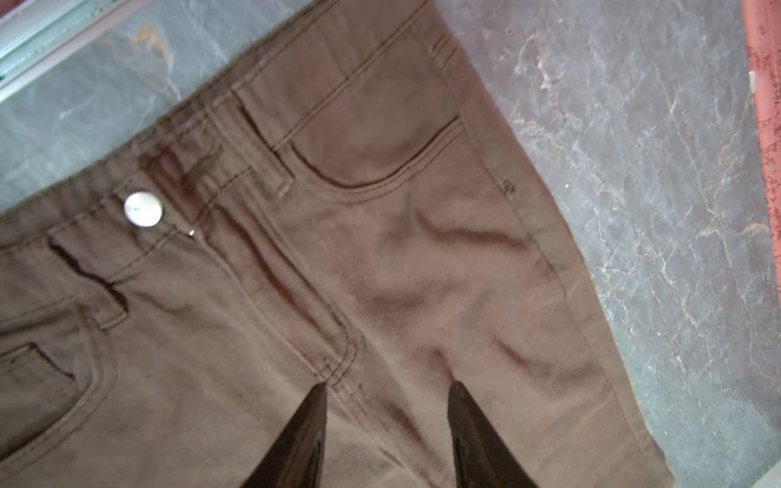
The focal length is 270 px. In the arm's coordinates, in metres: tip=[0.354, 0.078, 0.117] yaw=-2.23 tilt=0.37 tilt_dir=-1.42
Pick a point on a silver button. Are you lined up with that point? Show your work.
Silver button: pixel (142, 208)
Where the gripper would land: (347, 292)
Offset right in the picture ≈ -0.106 m
Offset up in the picture ≈ 0.057 m
Picture right, in the arm's axes = (cos(yaw), sin(yaw)) = (cos(-2.23), sin(-2.23)) = (-0.612, -0.790)
Picture up, in the arm's axes = (-sin(yaw), cos(yaw)) = (0.790, -0.612)
Move = offset right * picture right + offset up * picture up = -0.106 * (-0.612, -0.790) + 0.057 * (0.790, -0.612) = (0.110, 0.049) m
Target = tip + move = (0.354, 0.078) + (0.110, 0.049) = (0.464, 0.127) m
Distance to move = sqrt(0.110^2 + 0.049^2) = 0.120 m
Lined up (within 0.02 m)? 0.120 >= 0.02, so no
